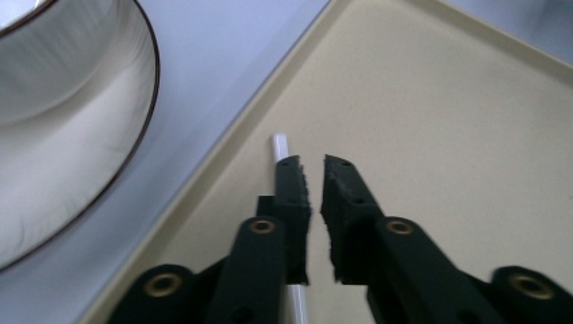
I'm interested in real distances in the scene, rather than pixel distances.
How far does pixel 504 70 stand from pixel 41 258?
0.963 ft

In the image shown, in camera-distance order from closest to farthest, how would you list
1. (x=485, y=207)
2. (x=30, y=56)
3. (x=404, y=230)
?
(x=404, y=230) → (x=30, y=56) → (x=485, y=207)

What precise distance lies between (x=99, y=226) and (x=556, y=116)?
0.280 metres

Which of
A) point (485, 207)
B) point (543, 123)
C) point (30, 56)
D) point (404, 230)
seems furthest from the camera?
point (543, 123)

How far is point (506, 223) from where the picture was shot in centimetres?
16.1

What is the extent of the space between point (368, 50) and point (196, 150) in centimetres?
12.9

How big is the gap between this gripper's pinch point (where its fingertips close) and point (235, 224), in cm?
5.2

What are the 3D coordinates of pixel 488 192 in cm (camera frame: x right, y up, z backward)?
(11.6, -1.7, -16.7)

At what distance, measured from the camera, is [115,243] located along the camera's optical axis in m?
0.138

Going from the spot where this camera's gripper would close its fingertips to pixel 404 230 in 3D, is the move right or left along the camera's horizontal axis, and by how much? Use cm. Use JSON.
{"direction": "right", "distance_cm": 1.8}

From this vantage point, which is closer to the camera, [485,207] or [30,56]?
[30,56]

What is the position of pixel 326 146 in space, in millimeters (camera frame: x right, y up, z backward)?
(22, 9, -166)

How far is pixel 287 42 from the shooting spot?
0.637ft

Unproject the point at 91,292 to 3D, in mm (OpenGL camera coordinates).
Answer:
(-87, -58, -129)

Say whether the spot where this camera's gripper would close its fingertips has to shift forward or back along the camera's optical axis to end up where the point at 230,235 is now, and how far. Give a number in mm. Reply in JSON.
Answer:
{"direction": "forward", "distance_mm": 28}

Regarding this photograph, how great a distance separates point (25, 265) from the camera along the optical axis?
13.1 centimetres

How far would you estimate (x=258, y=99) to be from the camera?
0.516ft

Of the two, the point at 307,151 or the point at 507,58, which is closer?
the point at 307,151

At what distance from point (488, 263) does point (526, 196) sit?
1.98 inches

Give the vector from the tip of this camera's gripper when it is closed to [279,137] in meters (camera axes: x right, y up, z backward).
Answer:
(-0.014, 0.021, -0.050)

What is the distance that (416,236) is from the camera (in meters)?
0.066

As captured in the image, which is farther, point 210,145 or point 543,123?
point 543,123

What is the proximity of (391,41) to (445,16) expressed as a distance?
4.7cm

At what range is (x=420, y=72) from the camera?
194mm

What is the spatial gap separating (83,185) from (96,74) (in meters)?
0.061

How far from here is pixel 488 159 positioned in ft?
0.573

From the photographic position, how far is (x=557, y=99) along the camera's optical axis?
0.651 feet
